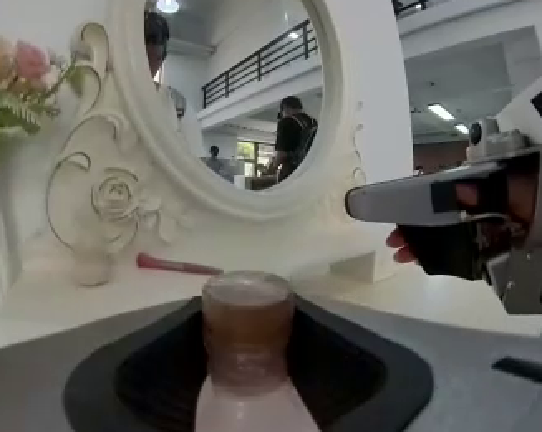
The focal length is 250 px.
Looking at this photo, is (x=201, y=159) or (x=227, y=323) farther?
(x=201, y=159)

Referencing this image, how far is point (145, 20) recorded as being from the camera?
26.1cm

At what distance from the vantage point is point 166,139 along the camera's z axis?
0.991 ft

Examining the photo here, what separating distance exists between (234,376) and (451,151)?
7.029m

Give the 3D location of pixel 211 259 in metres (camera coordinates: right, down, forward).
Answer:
(-0.092, 0.069, 0.384)

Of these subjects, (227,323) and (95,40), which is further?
(95,40)

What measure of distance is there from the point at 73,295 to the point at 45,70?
0.751ft

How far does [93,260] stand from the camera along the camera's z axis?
22.8cm

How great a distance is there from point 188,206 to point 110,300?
0.173m

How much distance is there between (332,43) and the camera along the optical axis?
0.538 m

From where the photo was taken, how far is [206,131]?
0.367 m

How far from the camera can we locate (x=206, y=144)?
36.8cm

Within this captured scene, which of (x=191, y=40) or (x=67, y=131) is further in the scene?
(x=191, y=40)

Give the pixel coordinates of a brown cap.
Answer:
[246,326]

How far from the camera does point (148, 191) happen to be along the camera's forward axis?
30.9 centimetres

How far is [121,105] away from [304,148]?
0.383 m

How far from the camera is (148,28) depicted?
0.269 meters

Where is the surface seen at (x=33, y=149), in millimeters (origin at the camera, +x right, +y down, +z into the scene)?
(-275, -68, 209)
